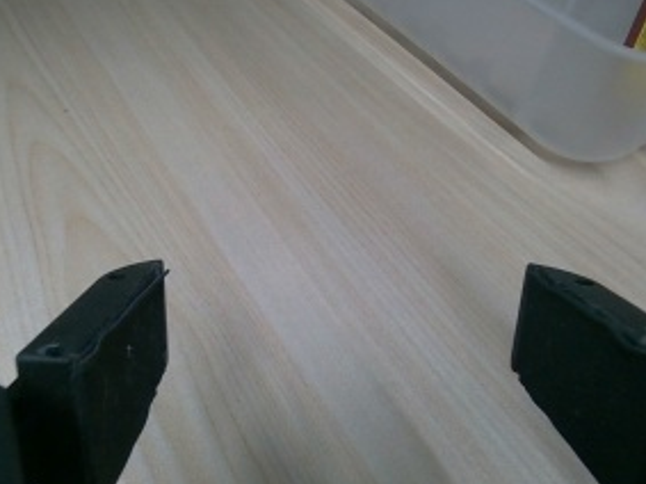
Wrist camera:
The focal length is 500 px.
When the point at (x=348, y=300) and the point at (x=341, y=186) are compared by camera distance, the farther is the point at (x=341, y=186).
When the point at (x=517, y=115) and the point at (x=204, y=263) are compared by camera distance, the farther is the point at (x=517, y=115).
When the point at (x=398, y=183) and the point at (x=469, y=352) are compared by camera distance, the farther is the point at (x=398, y=183).
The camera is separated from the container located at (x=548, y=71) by 16.6 cm.
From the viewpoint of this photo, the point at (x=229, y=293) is 15.1 cm away.
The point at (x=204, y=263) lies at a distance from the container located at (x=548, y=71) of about 12.7 cm.
